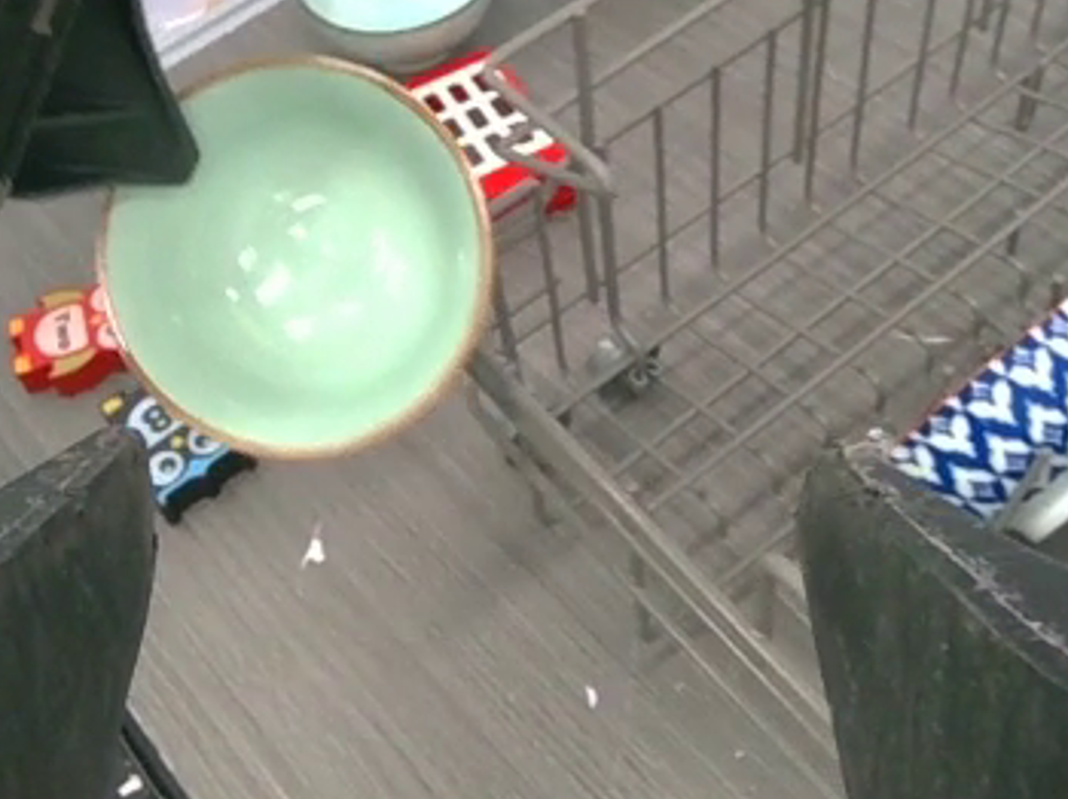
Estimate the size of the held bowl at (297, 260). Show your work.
Physical size ≈ 11.8 cm
Edge pixels: (184, 419), (423, 106)
Size in the image = √((423 - 184)² + (419 - 106)²) = 394 px
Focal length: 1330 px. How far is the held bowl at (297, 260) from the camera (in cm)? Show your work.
Distance from the camera = focal length × physical size / size in the image = 1330 × 11.8 / 394 = 39.8 cm
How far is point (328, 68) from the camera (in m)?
0.398
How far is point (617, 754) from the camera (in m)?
0.510
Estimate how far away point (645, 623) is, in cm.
53.3
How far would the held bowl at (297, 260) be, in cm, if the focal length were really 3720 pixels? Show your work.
Distance from the camera = focal length × physical size / size in the image = 3720 × 11.8 / 394 = 111.4 cm
